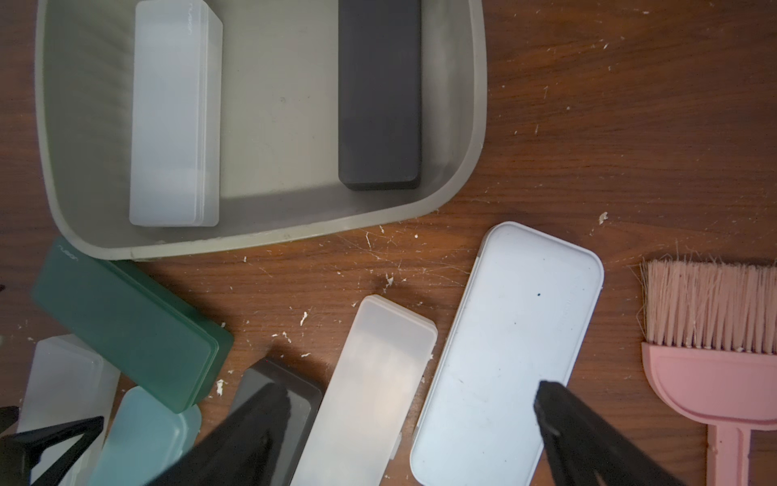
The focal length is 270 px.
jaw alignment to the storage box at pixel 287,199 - 10.7 cm left, 0.7 cm up.
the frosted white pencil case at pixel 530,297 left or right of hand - Right.
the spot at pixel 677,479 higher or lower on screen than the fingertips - Lower.
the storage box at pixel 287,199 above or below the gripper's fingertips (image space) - Above.
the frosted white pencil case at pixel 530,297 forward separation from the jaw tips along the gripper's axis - 10.6 cm.
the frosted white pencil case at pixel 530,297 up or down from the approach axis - Down.
